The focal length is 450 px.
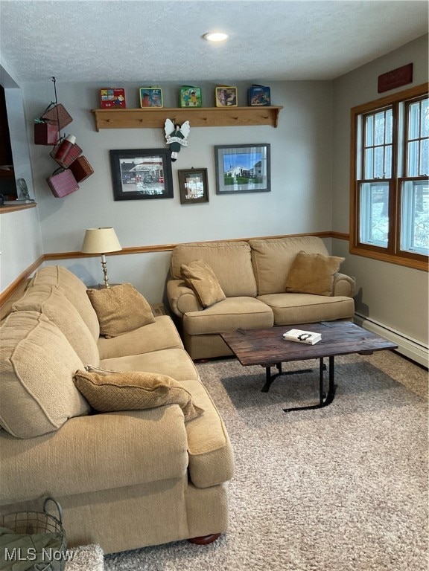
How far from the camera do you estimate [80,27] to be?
8.84 ft

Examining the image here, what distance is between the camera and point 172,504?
1770 mm

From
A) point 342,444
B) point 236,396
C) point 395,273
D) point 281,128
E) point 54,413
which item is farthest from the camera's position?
point 281,128

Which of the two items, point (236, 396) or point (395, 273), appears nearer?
point (236, 396)

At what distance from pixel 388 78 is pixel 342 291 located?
1.82 meters

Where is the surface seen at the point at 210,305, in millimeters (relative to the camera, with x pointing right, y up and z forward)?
(-35, -176, 3867)

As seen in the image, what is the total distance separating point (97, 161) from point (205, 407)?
2.99m

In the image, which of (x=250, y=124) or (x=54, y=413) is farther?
(x=250, y=124)

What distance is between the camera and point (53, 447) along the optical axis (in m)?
1.58

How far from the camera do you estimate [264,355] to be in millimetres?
2824

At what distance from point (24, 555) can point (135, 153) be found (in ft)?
11.6

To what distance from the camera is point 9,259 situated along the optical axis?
9.00 feet

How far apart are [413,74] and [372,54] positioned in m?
0.45

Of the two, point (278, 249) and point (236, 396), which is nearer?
point (236, 396)

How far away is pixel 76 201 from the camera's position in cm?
428

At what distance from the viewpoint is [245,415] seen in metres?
2.89

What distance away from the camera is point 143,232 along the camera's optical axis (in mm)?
4469

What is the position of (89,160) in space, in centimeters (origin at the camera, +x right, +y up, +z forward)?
(-118, 117, 423)

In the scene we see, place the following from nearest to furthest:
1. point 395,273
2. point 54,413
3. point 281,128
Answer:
point 54,413 < point 395,273 < point 281,128

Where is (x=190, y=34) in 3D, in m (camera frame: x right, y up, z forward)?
(-0.16, 1.64, 2.93)

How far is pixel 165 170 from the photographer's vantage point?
4.40 metres

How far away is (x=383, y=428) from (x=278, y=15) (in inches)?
100

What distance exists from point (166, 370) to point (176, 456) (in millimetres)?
890
